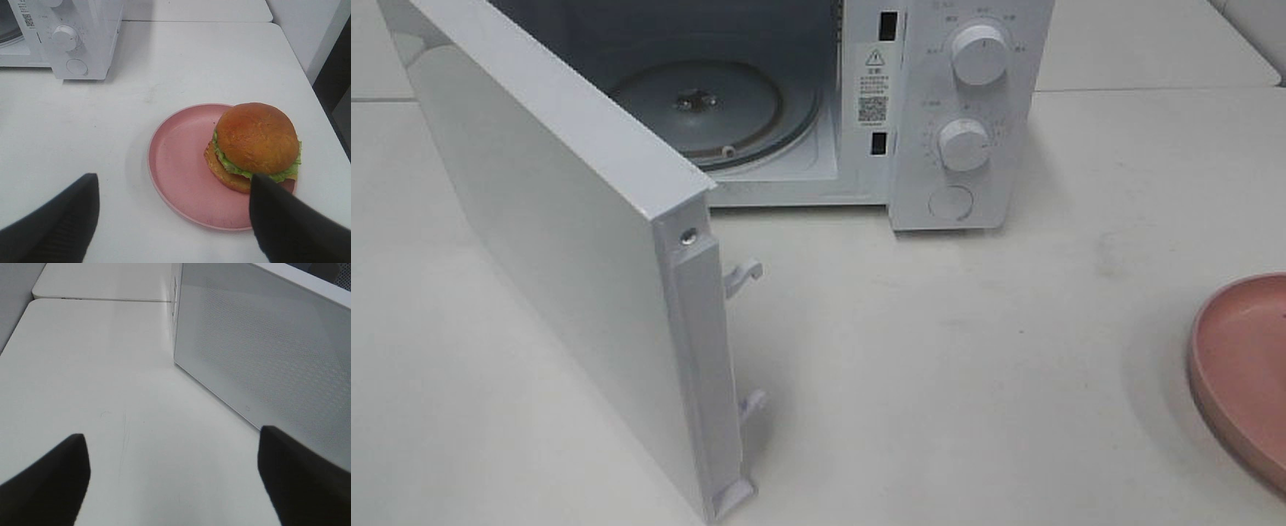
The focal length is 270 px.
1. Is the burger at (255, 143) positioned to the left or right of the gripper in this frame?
Easy: right.
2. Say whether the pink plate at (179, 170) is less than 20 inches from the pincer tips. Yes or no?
Yes.
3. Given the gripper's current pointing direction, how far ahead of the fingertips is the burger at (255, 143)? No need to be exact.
7 inches.
